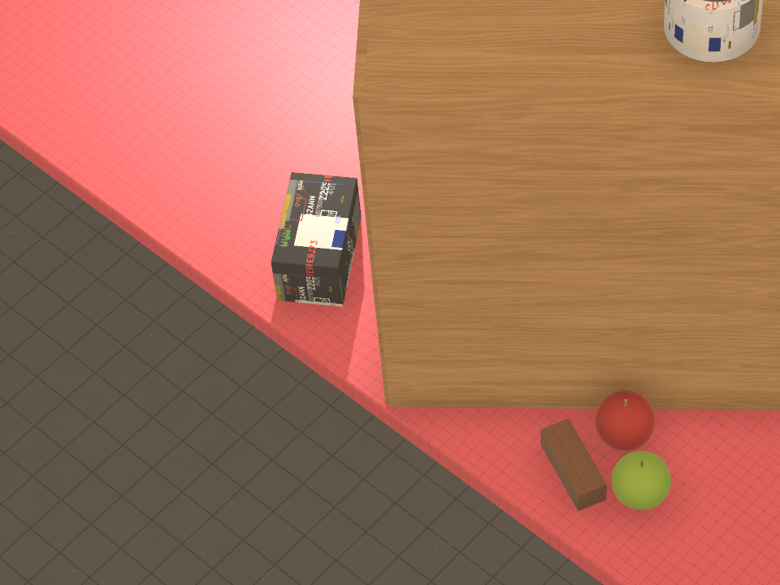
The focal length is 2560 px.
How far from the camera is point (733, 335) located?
256.6cm

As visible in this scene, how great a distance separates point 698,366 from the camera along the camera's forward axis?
2.61 metres

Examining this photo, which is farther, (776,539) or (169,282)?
(169,282)

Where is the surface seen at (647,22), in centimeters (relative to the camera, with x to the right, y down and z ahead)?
(23.5, -24.6, 233.2)

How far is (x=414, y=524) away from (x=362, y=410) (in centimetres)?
19.9

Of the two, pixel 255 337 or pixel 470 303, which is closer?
pixel 470 303

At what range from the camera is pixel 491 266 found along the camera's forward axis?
2490 mm

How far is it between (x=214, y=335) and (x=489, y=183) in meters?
1.33

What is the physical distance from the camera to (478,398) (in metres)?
2.68

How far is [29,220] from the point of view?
149.51 inches

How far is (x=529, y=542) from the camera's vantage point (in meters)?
3.43

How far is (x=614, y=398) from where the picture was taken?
262.7 cm

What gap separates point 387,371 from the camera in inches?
104.28

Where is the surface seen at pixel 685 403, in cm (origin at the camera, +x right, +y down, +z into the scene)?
(30.9, 11.6, 267.0)

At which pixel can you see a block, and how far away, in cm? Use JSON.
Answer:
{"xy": [573, 464], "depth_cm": 261.4}

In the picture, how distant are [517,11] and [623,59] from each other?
0.369 ft

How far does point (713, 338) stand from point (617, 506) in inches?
7.93
